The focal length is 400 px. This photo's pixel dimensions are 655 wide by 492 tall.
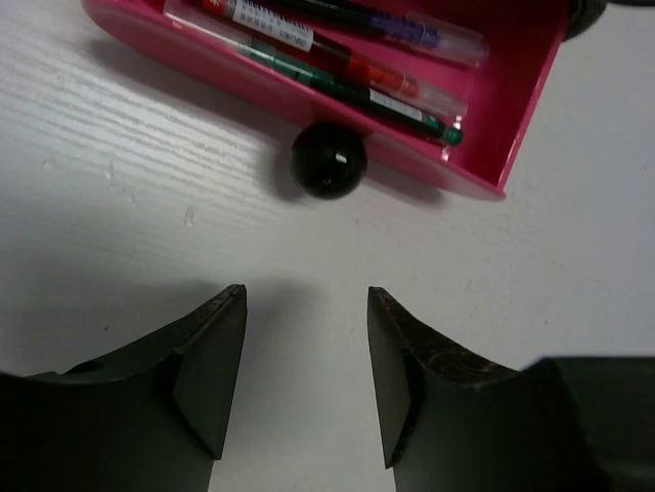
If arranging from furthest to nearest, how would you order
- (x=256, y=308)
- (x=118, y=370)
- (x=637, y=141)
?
1. (x=637, y=141)
2. (x=256, y=308)
3. (x=118, y=370)

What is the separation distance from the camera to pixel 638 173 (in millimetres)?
317

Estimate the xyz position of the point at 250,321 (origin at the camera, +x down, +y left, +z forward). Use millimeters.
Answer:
(32, 31, 178)

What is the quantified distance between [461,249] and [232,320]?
155mm

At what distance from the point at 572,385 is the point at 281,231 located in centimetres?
15.2

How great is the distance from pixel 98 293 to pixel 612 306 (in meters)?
0.371

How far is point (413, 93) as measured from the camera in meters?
0.176

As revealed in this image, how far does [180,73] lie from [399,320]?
0.121 metres

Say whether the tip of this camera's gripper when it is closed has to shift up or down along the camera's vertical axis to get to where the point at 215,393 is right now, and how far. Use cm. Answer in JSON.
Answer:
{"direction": "down", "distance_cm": 2.1}

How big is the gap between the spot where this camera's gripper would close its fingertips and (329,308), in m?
0.050

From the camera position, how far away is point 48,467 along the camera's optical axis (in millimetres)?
48

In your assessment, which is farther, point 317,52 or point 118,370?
point 317,52

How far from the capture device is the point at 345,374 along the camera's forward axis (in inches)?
8.16

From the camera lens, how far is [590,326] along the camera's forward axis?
0.315 metres

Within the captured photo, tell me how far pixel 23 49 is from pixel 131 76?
0.032m

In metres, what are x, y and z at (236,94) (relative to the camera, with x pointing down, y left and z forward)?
(-0.061, 0.033, 0.158)

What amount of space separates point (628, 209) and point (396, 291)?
237mm

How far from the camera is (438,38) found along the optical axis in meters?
0.180

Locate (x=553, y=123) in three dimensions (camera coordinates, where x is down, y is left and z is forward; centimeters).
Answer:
(-8.2, -15.1, 25.8)

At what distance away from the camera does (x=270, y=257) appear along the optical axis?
7.03 inches

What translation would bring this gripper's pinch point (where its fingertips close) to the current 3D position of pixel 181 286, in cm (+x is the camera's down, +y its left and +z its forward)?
(-0.2, 5.0, 1.3)

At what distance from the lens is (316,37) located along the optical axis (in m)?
0.150

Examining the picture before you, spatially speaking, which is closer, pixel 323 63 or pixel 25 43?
pixel 25 43

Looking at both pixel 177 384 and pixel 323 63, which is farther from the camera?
pixel 323 63

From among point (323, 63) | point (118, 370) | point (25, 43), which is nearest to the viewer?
point (118, 370)

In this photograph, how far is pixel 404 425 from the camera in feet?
0.262

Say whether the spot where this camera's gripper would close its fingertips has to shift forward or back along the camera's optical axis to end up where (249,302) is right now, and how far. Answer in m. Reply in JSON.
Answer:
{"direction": "forward", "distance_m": 0.027}
